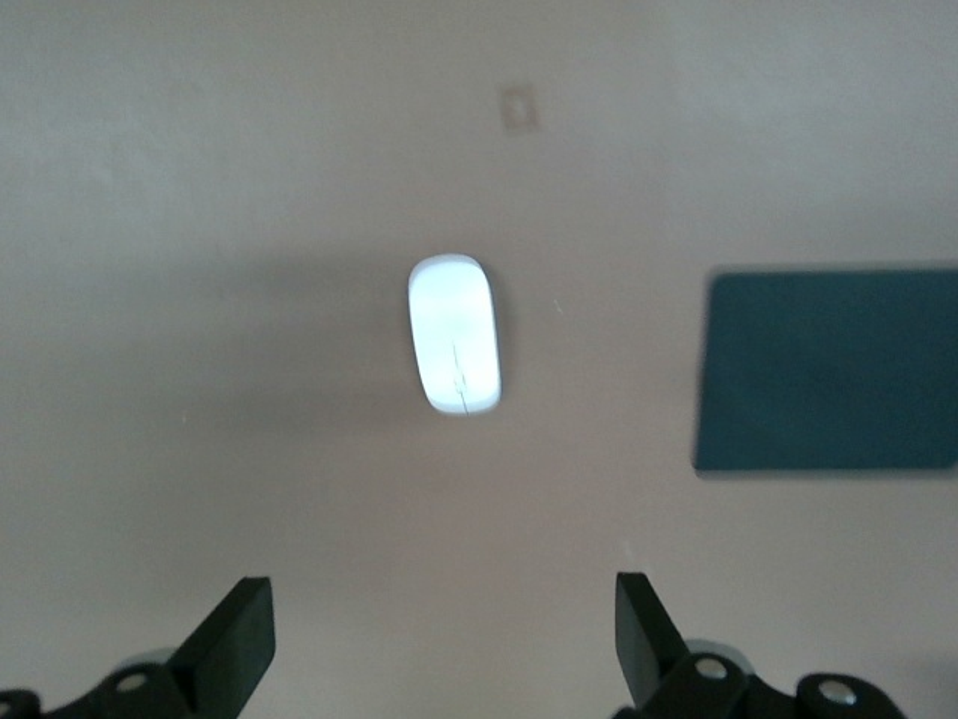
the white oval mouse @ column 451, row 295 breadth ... 59 mm
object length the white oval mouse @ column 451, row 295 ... 118 mm
